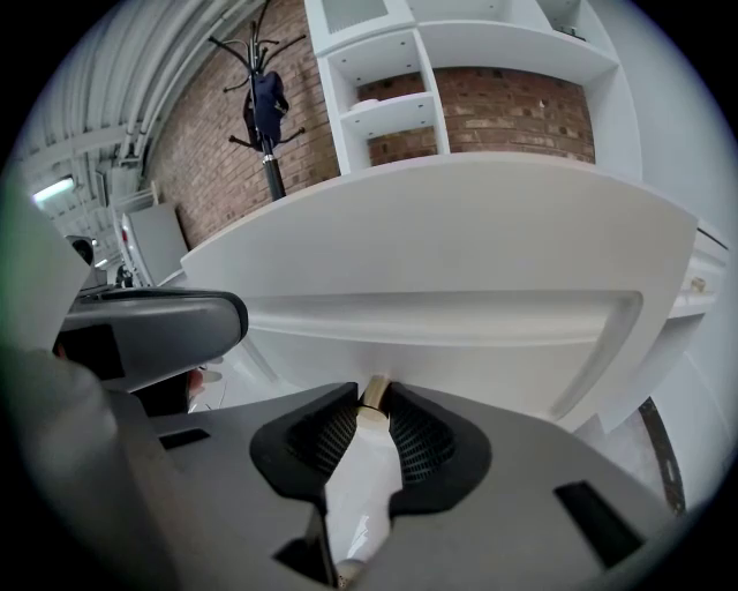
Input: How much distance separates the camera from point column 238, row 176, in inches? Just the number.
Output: 33.2
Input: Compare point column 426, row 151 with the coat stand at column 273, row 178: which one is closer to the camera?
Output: coat stand at column 273, row 178
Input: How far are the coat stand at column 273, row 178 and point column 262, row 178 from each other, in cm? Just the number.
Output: 55.6
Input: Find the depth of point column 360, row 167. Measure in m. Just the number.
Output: 0.510
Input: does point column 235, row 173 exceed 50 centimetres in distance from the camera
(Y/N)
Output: Y
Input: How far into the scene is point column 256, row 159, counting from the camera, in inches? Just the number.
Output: 30.1
